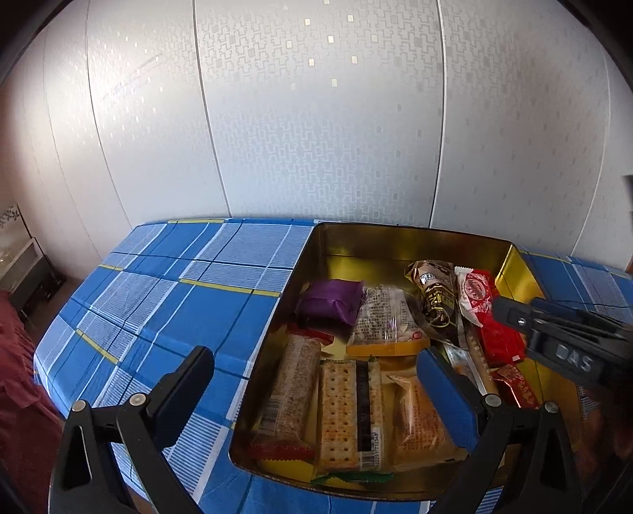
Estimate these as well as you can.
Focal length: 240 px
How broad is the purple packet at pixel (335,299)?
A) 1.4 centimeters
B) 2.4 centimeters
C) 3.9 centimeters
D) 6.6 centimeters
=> C
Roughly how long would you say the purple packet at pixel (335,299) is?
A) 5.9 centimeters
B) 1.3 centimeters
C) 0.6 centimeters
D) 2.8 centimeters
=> A
